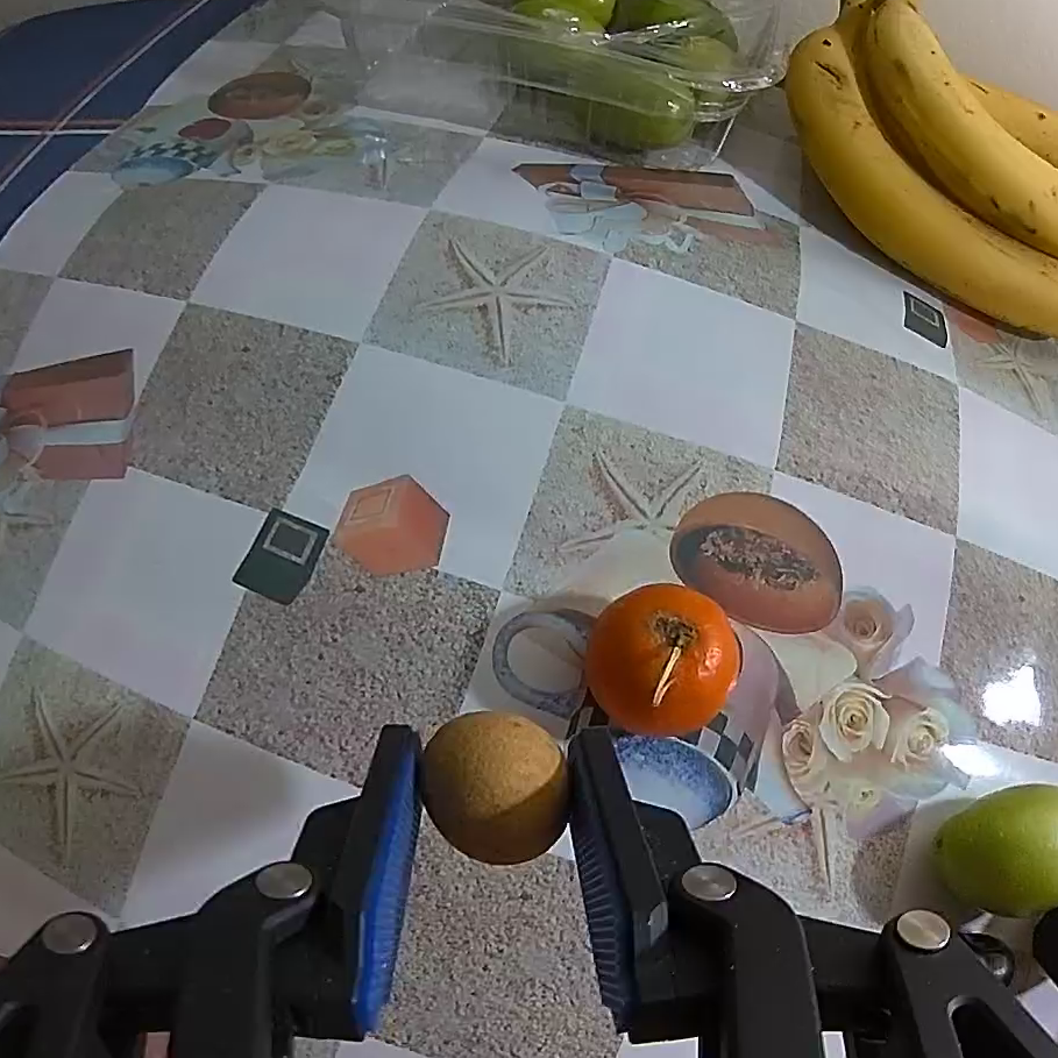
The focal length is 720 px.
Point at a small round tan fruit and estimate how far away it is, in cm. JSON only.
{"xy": [496, 792], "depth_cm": 10.3}
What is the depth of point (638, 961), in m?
0.067
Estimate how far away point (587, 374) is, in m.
0.215
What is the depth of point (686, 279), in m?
0.228
